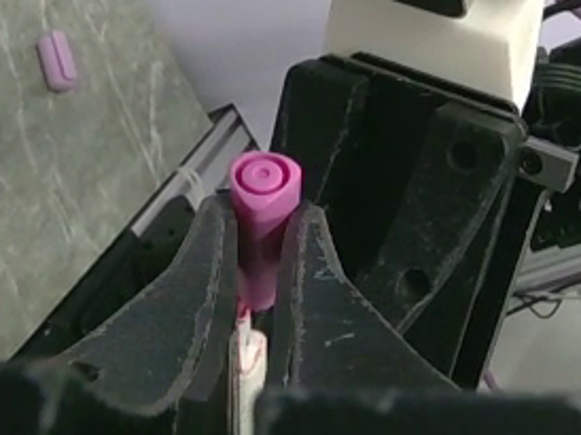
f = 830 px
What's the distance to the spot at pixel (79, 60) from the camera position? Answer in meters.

Around 0.672 meters

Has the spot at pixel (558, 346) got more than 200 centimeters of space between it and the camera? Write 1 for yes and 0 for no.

0

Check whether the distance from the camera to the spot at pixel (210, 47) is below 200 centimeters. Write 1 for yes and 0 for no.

1

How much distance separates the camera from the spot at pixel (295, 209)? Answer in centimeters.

Around 13.7 centimeters

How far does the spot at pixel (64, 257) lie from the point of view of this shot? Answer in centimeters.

Around 58.0 centimeters

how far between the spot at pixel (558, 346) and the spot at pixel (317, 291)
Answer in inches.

Around 39.8 inches

